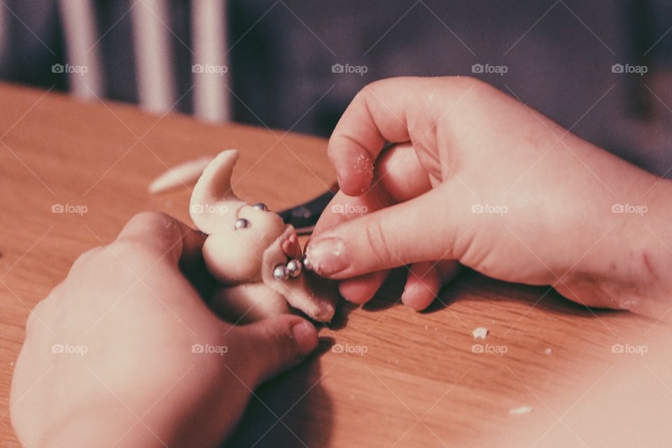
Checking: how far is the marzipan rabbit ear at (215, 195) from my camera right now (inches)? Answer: 15.3
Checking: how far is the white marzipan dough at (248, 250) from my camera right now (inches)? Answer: 14.9
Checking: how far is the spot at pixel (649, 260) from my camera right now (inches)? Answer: 15.1
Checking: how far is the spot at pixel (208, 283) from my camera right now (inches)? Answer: 15.4
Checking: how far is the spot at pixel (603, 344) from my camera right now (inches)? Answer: 15.1
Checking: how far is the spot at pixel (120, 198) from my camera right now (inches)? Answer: 19.7
